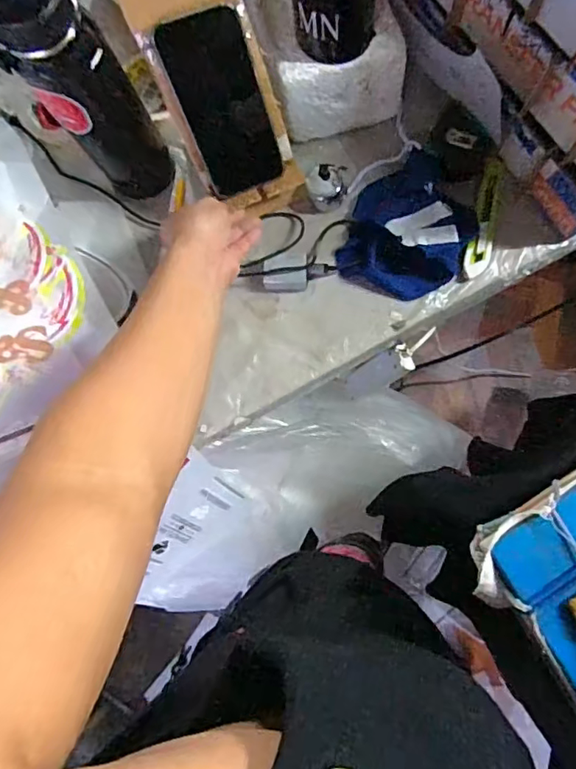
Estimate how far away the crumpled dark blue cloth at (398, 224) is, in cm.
60.8
